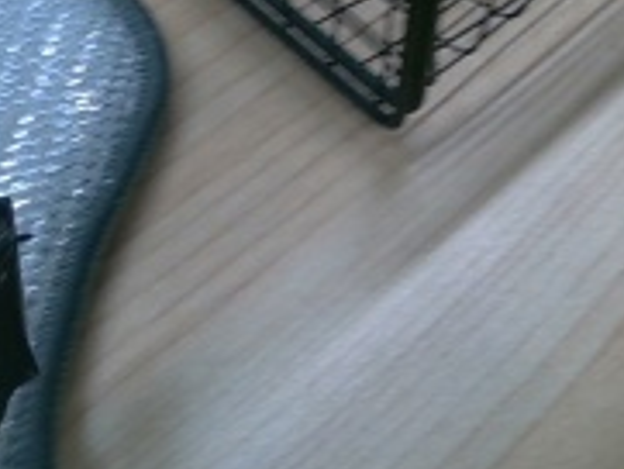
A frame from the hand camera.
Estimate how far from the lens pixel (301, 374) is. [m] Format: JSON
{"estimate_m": 0.126}
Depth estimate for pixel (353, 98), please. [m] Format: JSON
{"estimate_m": 0.140}
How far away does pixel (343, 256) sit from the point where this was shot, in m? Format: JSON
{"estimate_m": 0.135}
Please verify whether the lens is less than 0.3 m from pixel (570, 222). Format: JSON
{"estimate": true}
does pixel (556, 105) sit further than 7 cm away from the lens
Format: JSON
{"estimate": true}
